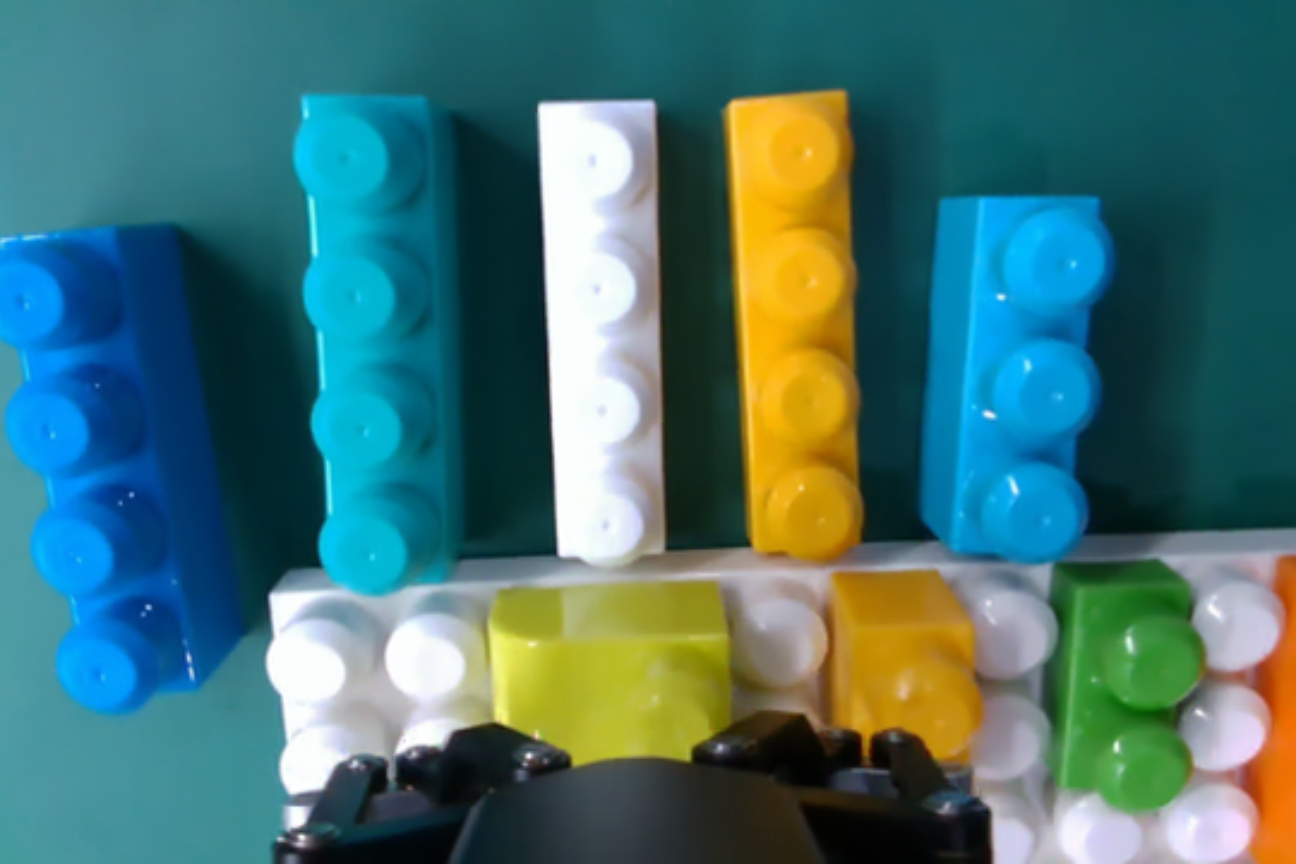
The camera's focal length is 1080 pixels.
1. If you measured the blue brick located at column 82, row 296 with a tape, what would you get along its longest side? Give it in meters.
0.119 m.
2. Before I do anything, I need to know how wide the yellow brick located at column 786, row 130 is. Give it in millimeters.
32 mm.
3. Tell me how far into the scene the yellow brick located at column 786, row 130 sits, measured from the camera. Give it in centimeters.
27.3 cm.
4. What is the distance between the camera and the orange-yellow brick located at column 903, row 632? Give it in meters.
0.276 m.
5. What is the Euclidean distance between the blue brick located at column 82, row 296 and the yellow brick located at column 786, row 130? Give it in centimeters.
17.7 cm.
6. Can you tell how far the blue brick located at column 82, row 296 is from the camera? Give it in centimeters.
26.3 cm.
